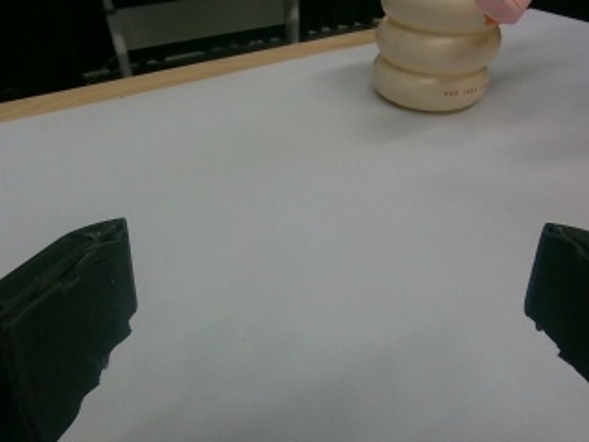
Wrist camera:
Q: Which is further off, the surface at (311, 389) or the surface at (323, 41)?
A: surface at (323, 41)
Q: Give me the range from the camera to the surface at (499, 164). (in centimetres) Leave out the unit.
A: 28.9
Q: From this vantage point, how far off is the surface at (573, 277)? (in centimetres) Leave out the unit.
A: 7.6
Q: Quick one: depth of the surface at (151, 104)? (in centimetres) Leave out the unit.
A: 36.6
Q: How do the surface at (483, 389) and the surface at (188, 120) compare, which is closer to the camera?
A: surface at (483, 389)
